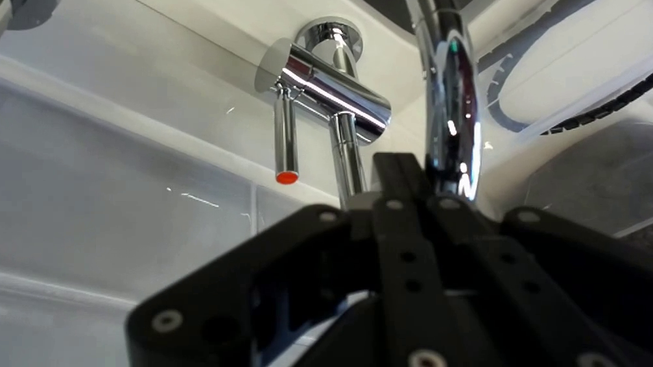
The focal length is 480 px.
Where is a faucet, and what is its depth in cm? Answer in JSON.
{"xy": [453, 121], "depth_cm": 14.6}
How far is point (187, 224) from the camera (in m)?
0.277
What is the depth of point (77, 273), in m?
0.221
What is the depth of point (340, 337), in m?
0.085
